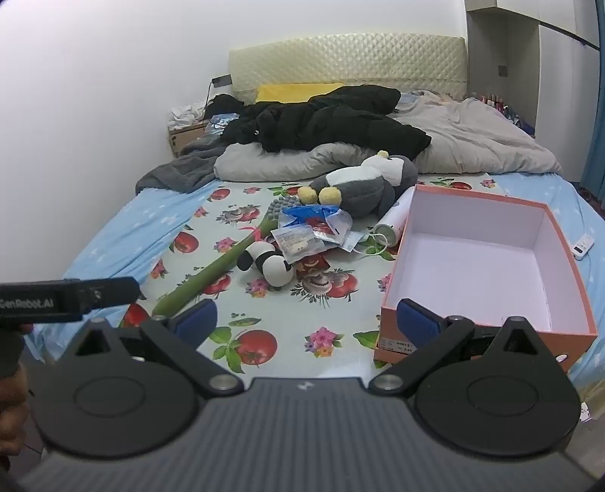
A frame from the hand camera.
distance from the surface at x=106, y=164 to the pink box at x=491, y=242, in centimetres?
roughly 181.8 cm
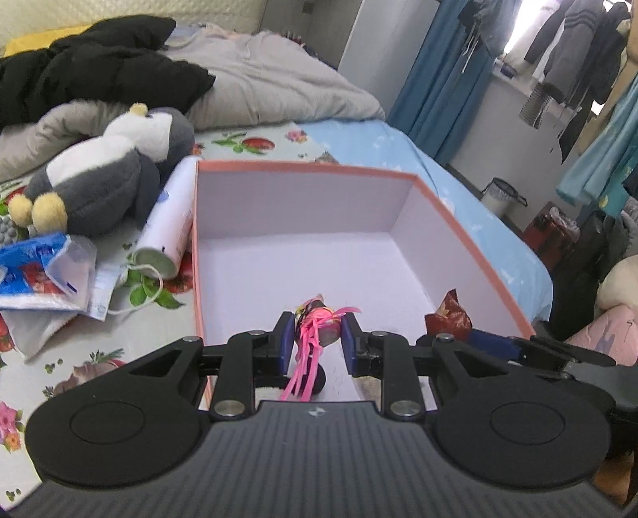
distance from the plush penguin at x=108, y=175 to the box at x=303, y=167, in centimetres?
roughly 23.8 cm
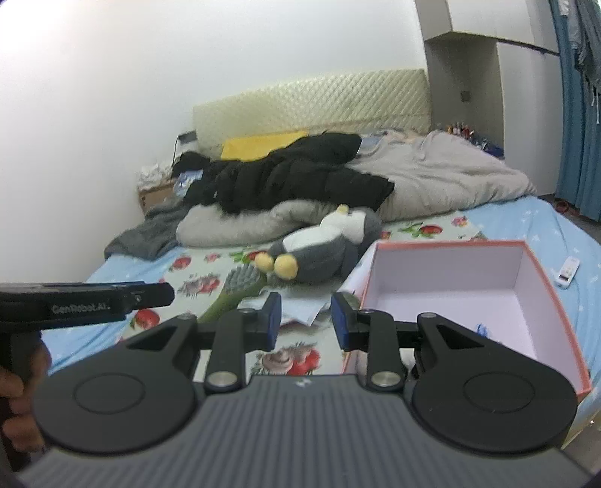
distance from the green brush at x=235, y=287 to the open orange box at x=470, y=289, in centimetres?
roughly 50.6 cm
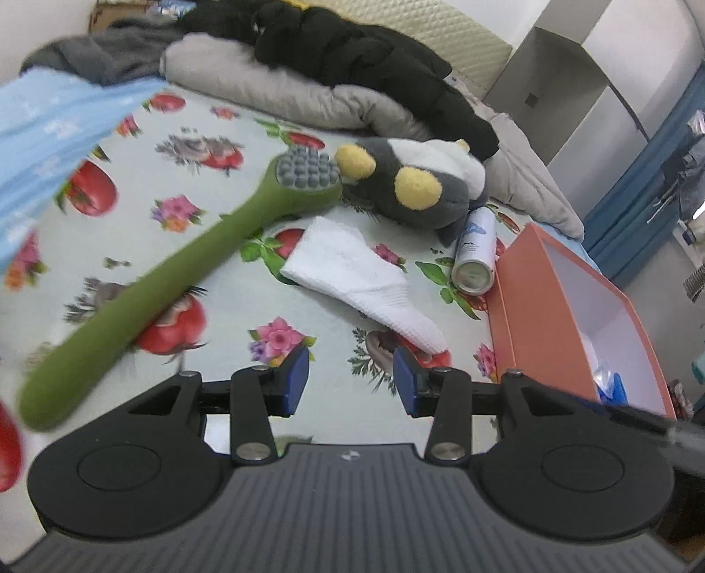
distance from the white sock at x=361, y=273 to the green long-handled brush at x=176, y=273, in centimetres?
roughly 18.2 cm
